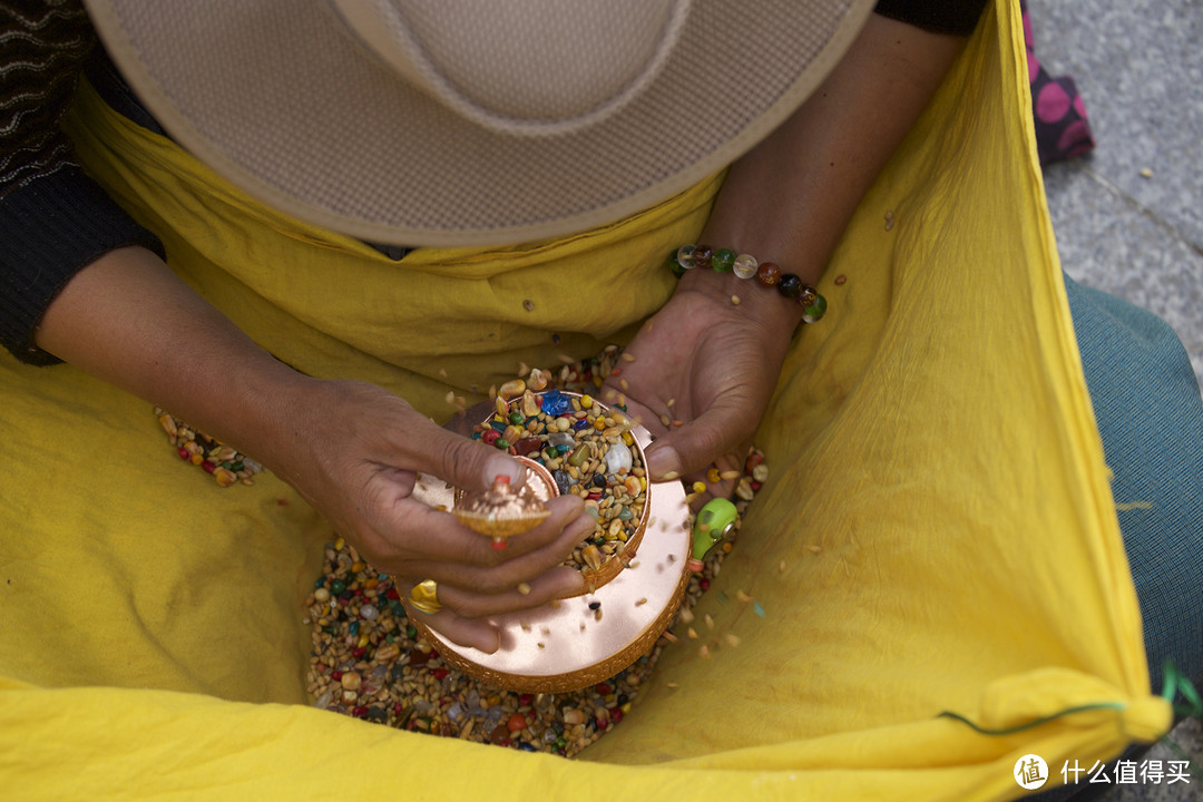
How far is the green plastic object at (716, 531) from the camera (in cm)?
81.8
